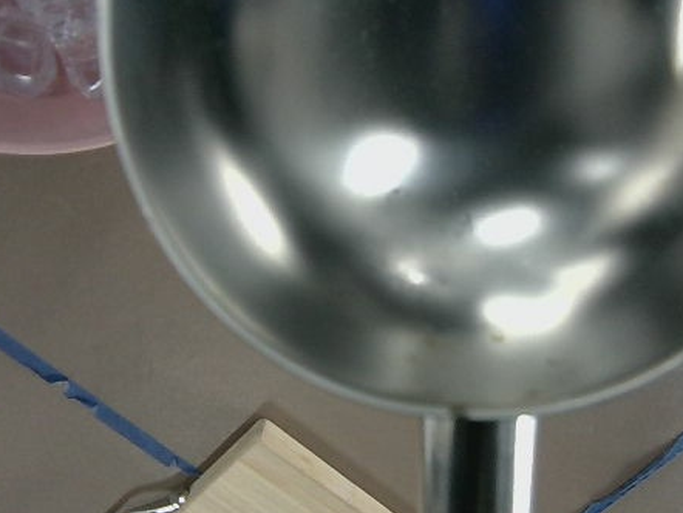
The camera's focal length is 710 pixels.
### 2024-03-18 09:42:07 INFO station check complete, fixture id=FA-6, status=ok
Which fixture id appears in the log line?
The fixture id in the log line is FA-6.

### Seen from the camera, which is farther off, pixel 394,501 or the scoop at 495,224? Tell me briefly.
The farther one is pixel 394,501.

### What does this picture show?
A close view of a shiny metal vessel with a handle over a brown surface, with a pale wooden piece, strips of blue tape and part of a pink container nearby.

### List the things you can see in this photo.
Metal bowl with handle, pink container of clear pieces, wooden board, blue tape

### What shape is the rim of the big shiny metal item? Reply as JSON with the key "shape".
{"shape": "round"}

